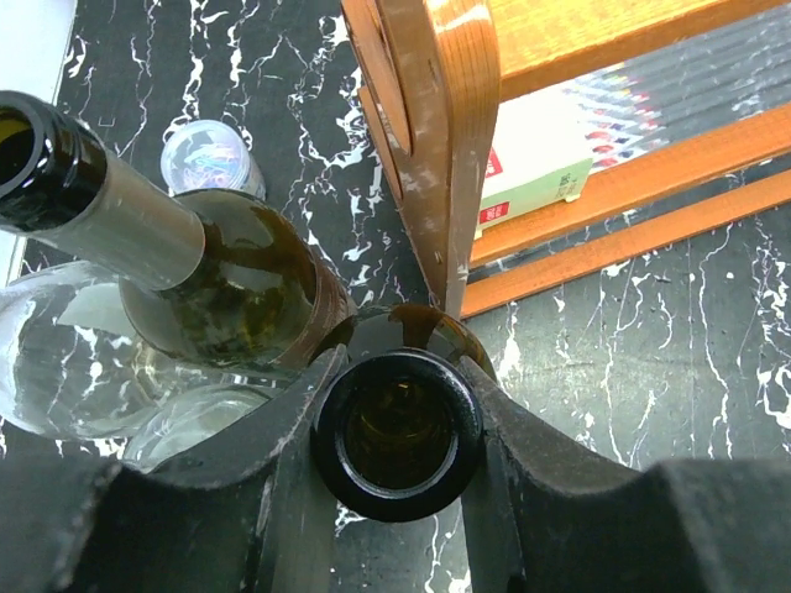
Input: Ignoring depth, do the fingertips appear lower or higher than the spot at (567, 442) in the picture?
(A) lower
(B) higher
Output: (B) higher
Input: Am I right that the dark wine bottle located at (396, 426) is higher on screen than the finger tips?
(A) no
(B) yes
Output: (A) no
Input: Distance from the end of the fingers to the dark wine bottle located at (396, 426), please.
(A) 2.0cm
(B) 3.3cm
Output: (B) 3.3cm
